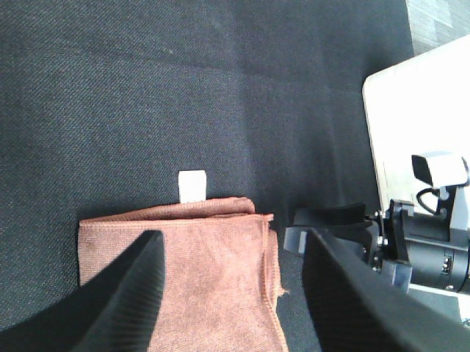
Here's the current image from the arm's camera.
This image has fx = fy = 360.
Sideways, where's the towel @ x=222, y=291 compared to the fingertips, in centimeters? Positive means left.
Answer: 0.7
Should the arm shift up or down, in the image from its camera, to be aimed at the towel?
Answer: down
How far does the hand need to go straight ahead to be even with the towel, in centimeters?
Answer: 15.5
